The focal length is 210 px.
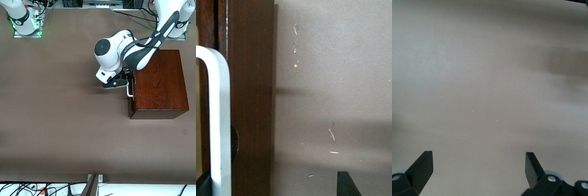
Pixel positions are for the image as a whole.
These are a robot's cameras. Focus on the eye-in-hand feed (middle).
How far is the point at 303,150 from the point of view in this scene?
0.276m

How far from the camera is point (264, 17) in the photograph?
235 mm

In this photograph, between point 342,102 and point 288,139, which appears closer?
point 342,102

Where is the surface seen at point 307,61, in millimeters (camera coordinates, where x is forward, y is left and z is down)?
(261, -17, -46)

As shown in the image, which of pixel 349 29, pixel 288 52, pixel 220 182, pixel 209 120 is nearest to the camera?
pixel 220 182

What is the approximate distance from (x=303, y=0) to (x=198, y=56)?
0.175 m

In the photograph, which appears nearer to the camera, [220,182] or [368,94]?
[220,182]

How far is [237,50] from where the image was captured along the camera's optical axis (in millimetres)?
185

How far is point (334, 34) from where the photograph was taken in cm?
24.9

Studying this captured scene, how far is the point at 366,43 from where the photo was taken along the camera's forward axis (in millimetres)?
240

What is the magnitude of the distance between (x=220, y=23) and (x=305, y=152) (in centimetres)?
18.8

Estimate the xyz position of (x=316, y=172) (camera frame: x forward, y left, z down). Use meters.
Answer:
(0.274, -0.030, 0.099)

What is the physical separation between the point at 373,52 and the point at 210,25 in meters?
0.176

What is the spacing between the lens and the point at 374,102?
24.4cm

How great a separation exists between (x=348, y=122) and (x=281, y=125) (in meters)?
0.088

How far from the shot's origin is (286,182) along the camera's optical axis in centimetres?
28.8

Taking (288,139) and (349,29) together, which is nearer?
(349,29)

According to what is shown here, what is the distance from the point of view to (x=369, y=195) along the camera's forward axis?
0.845ft

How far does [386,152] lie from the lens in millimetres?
247

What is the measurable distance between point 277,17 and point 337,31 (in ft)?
0.262

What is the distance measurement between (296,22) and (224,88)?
0.547ft

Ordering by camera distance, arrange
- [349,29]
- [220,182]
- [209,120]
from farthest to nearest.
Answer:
[349,29]
[209,120]
[220,182]

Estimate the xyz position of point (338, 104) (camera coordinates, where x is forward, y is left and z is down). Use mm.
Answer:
(256, -55, 9)
